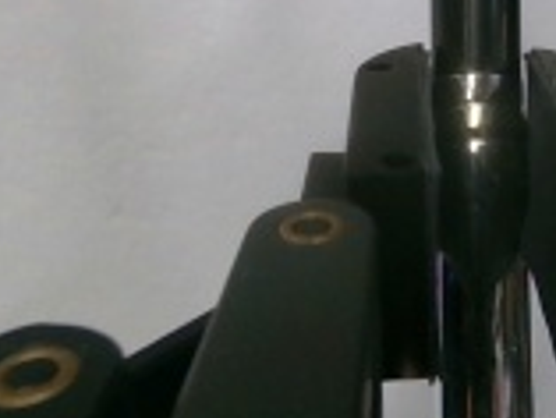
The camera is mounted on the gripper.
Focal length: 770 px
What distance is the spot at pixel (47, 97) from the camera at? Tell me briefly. Maybe 18.8 cm.
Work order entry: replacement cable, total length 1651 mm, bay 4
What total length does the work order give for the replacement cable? The work order gives a total length of 1651 mm.
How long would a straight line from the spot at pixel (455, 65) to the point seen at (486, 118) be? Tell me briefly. roughly 0.8 cm
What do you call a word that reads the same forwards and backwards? A palindrome
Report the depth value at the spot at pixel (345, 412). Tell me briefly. 5.7 cm or so.
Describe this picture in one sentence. Dark gripper parts with brass-colored rings sit beside a glossy, dark upright rod in front of a pale backdrop.
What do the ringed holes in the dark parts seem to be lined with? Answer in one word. Brass
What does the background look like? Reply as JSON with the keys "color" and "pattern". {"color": "light grey", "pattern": "plain"}
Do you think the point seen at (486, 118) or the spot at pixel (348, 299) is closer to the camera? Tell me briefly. The spot at pixel (348, 299), I think.
